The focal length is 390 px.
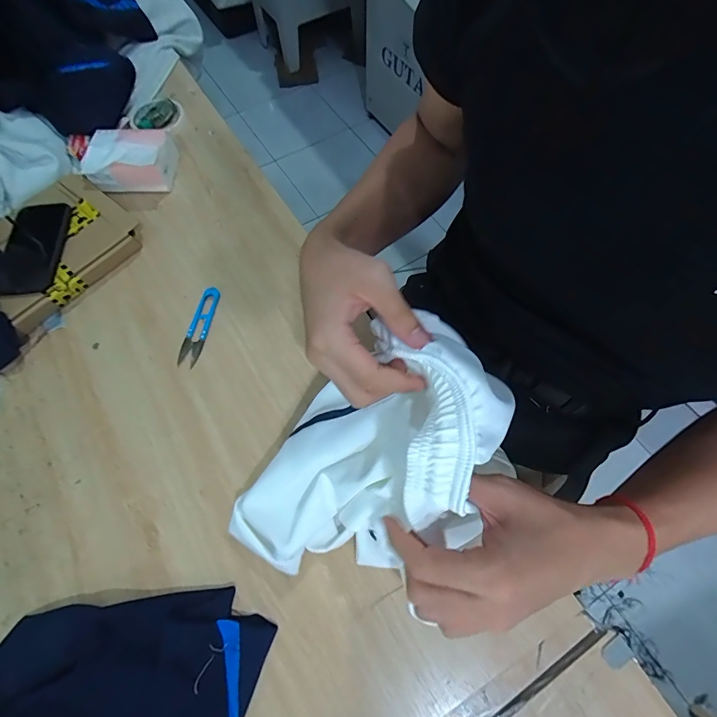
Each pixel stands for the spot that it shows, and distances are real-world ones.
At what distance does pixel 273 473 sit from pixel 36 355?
1.311ft

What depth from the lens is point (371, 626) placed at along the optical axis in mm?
408

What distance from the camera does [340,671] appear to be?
39.4 cm

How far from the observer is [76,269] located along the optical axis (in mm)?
558

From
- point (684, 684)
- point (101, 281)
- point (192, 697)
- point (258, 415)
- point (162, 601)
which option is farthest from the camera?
point (684, 684)

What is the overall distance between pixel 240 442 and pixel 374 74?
1791 mm

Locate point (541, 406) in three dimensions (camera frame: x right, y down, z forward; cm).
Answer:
(19.1, 5.0, 41.0)

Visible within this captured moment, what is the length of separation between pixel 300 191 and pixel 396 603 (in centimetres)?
175.3

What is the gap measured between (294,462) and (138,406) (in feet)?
0.810

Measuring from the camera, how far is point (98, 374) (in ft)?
1.743

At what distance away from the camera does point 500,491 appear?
276mm

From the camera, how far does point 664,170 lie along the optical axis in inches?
13.20

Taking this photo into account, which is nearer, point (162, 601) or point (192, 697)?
point (192, 697)

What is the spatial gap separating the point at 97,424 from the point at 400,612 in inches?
16.74

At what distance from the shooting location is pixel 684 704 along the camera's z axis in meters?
1.037

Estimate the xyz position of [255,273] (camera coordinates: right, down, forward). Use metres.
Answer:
(-0.155, -0.128, 0.596)

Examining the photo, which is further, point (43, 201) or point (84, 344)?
point (43, 201)

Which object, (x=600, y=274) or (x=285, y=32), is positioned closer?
(x=600, y=274)

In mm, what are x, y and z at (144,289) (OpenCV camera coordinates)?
(-320, -102, 587)

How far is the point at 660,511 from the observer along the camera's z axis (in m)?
0.276

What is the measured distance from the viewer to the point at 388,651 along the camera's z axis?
399 millimetres

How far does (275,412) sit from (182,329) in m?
0.194

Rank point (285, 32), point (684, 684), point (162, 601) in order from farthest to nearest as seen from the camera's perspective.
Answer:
point (285, 32) > point (684, 684) > point (162, 601)
